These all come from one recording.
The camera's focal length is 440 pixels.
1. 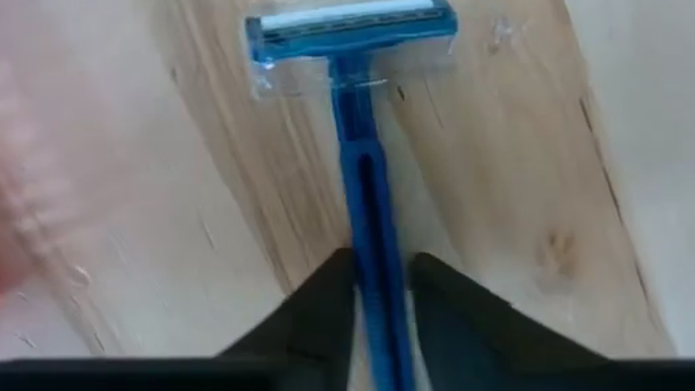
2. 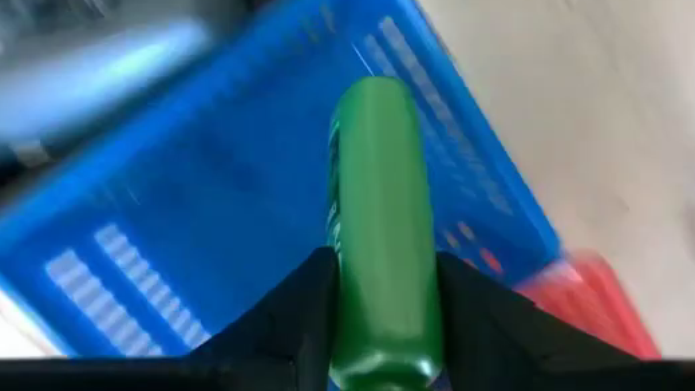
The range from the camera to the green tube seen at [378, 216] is 3.9 inches.
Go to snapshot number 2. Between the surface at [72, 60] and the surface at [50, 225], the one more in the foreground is the surface at [72, 60].
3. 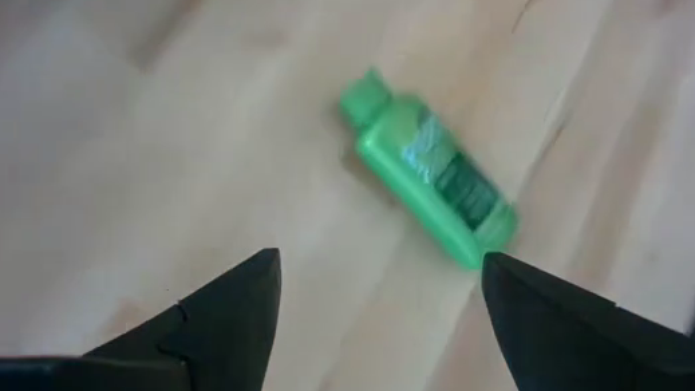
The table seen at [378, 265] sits 7.9 inches from the camera.
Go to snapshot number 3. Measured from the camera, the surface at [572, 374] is 2.9 inches away.
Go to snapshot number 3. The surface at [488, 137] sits 8.9 inches from the camera.
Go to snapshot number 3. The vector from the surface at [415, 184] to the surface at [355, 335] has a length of 2.8 inches.
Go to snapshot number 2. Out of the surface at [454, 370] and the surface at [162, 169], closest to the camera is the surface at [454, 370].
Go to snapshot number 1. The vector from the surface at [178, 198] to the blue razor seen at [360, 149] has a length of 1.7 inches.
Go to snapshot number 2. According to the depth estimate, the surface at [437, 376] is 3.4 inches from the camera.
